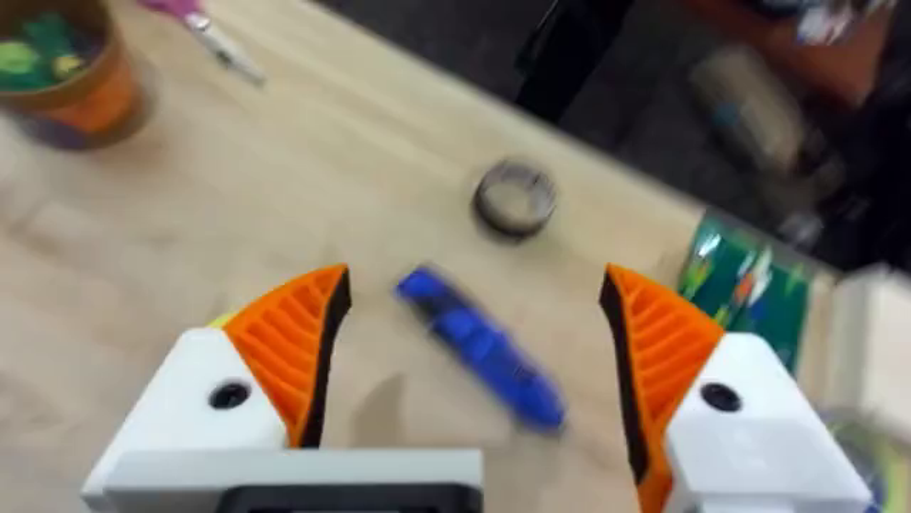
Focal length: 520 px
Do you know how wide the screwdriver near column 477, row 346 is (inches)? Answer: About 2.1 in.
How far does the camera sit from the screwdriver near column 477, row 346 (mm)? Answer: 500 mm or so.
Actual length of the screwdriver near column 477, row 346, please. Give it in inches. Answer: About 8.1 in.
